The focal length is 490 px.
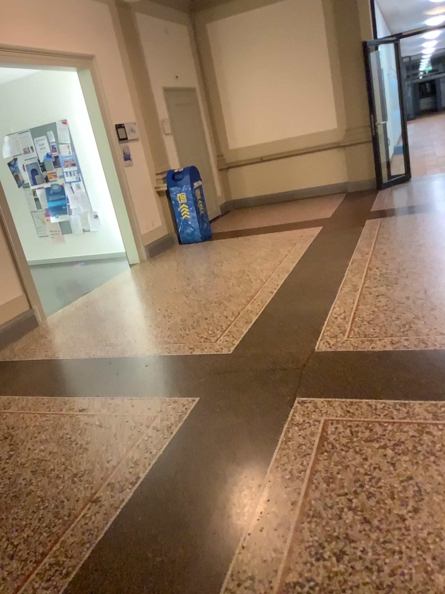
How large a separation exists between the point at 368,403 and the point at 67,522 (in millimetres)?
1467

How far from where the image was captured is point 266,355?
316 cm

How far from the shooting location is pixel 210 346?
11.5ft

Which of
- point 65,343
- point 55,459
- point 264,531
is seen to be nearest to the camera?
point 264,531

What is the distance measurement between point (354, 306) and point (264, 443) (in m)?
1.65

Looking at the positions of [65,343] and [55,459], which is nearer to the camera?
[55,459]

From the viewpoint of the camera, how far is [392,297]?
11.9 ft

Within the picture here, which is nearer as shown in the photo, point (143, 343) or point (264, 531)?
point (264, 531)

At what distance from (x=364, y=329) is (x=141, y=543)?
1956 mm

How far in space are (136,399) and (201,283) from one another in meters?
2.14

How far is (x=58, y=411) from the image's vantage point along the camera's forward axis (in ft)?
9.92

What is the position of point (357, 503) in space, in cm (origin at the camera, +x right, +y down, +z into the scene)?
(51, 79, 183)

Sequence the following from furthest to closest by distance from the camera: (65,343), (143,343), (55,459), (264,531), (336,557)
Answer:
(65,343) → (143,343) → (55,459) → (264,531) → (336,557)

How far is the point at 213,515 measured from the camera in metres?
1.91

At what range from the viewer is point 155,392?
3.02 meters

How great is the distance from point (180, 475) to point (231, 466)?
232 millimetres

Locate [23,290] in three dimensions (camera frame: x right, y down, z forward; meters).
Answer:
(-1.91, 0.00, 4.74)

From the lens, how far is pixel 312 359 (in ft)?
9.72

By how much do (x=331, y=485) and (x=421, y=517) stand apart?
1.16 ft

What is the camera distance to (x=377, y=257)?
462 cm

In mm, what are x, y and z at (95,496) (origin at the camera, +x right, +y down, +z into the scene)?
(-560, 912, 2176)

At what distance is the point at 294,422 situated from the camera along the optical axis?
2375 mm
